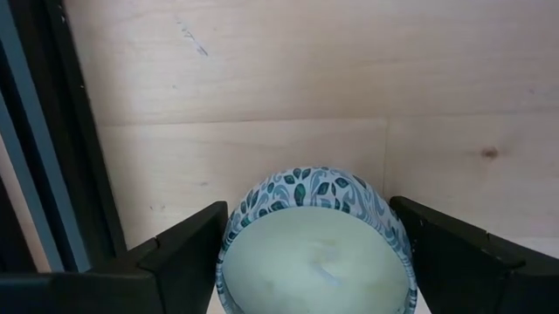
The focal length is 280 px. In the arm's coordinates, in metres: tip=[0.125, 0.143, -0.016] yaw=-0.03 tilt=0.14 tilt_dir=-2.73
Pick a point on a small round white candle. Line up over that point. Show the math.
Small round white candle: at (311, 264)
Going straight down, the gripper lands at: (307, 209)
Offset right in the picture: about 0.002 m
Offset up in the picture: about -0.003 m
Picture right, in the arm's axes = (cos(yaw), sin(yaw)) = (cos(-0.03), sin(-0.03)) = (1.000, -0.030)
Picture up, in the arm's axes = (-sin(yaw), cos(yaw)) = (0.030, 1.000)
Move = offset right * picture right + offset up * picture up = 0.002 * (1.000, -0.030) + (-0.003) * (0.030, 1.000) = (0.002, -0.003) m
Goal = tip + move = (0.125, 0.143) + (0.002, -0.003) = (0.127, 0.140) m
Length of the move = sqrt(0.002^2 + (-0.003)^2) = 0.004 m
Already lined up (within 0.02 m)? 0.004 < 0.02, so yes
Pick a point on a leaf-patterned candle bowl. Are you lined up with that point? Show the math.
Leaf-patterned candle bowl: at (325, 187)
Going straight down, the gripper lands at: (307, 209)
Offset right in the picture: about 0.005 m
Offset up in the picture: about 0.022 m
Picture right, in the arm's axes = (cos(yaw), sin(yaw)) = (cos(-0.03), sin(-0.03)) = (1.000, -0.030)
Picture up, in the arm's axes = (-sin(yaw), cos(yaw)) = (0.030, 1.000)
Move = offset right * picture right + offset up * picture up = 0.005 * (1.000, -0.030) + 0.022 * (0.030, 1.000) = (0.006, 0.022) m
Goal = tip + move = (0.125, 0.143) + (0.006, 0.022) = (0.131, 0.165) m
Length of the move = sqrt(0.006^2 + 0.022^2) = 0.023 m
Lined up (within 0.02 m)? 0.023 >= 0.02, so no
